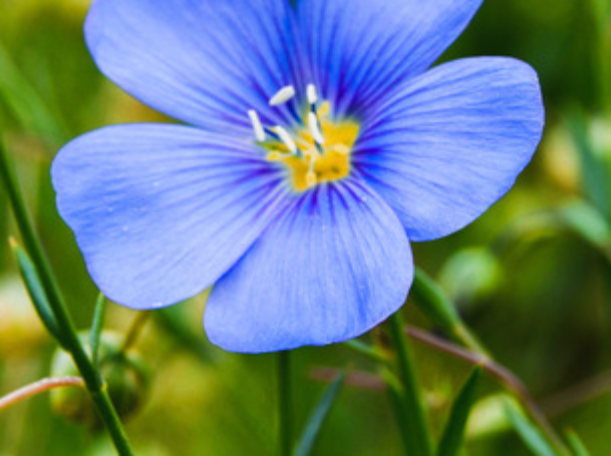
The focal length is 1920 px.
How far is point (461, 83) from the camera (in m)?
0.11
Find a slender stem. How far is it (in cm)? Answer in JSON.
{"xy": [61, 313], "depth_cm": 10.6}
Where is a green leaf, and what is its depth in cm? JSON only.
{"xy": [313, 429], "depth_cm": 12.0}
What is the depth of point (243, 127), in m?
0.13
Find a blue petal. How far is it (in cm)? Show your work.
Pixel: (163, 207)
Edges: (59, 211), (289, 199)
Apparent size = √((289 - 59)² + (211 - 199)²) = 230 px
Physical size ≈ 1.4 cm
Depth = focal length × physical size / apparent size = 1920 × 1.4 / 230 = 11.7 cm
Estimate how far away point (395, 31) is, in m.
0.12
